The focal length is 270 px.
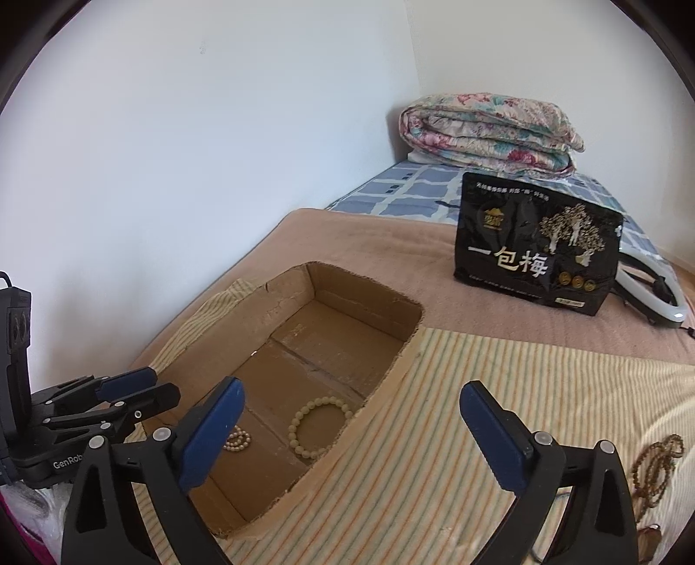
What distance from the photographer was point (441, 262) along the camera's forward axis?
39.6 centimetres

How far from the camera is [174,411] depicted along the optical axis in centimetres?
22.6

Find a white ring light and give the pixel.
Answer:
(652,291)

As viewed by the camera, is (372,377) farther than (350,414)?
Yes

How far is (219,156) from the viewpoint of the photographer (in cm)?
39.3

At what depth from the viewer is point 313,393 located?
0.249 metres

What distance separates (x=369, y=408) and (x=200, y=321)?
297mm

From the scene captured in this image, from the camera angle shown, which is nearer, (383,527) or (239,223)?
(383,527)

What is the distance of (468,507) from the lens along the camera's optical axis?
5.80 inches

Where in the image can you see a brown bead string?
(655, 469)

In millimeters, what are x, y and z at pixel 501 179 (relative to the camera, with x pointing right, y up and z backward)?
(187, 150, -264)

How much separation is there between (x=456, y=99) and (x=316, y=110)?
56.7 cm

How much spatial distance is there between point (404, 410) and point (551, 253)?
26.4 cm

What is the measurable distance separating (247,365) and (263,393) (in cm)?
4.7

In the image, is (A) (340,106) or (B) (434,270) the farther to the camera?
(A) (340,106)

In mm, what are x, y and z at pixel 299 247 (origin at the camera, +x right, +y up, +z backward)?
(-95, 105, -498)

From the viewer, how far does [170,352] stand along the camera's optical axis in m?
0.321

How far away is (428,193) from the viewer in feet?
2.198

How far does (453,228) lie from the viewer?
46.4cm
